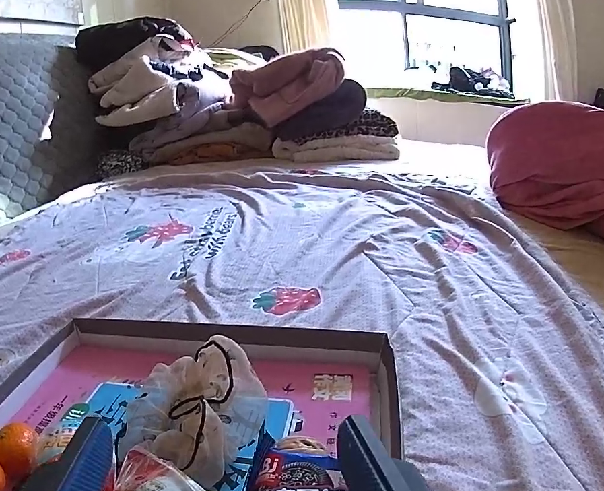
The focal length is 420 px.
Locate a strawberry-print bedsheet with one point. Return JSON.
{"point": [468, 316]}

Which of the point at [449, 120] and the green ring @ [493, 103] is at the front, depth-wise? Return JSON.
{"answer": null}

